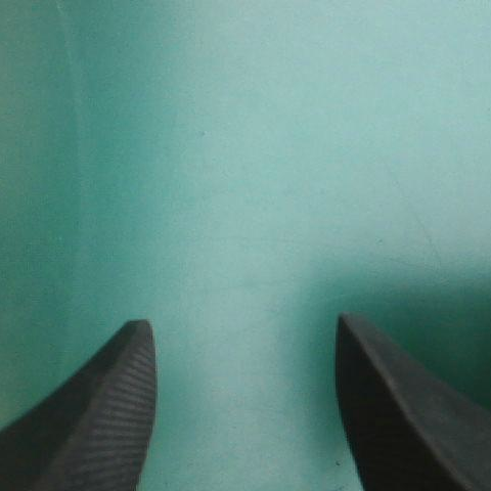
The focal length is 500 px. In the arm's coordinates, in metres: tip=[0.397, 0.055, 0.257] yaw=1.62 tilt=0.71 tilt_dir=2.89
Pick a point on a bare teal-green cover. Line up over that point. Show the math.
Bare teal-green cover: at (255, 153)
Spot straight below the gripper: (165, 371)
Gap right in the image ≈ 0.059 m
Gap up in the image ≈ 0.144 m
Image right, in the arm's axes = (cos(yaw), sin(yaw)) = (cos(1.62), sin(1.62)) = (-0.049, 0.999)
Image up, in the arm's axes = (-sin(yaw), cos(yaw)) = (-0.999, -0.049)
Move = gap right * image right + gap up * image up = 0.059 * (-0.049, 0.999) + 0.144 * (-0.999, -0.049) = (-0.147, 0.052) m
Goal = tip + move = (0.397, 0.055) + (-0.147, 0.052) = (0.250, 0.107) m
Distance to move = sqrt((-0.147)^2 + 0.052^2) = 0.156 m
Lined up before the move (within 0.02 m)? 0.156 >= 0.02, so no
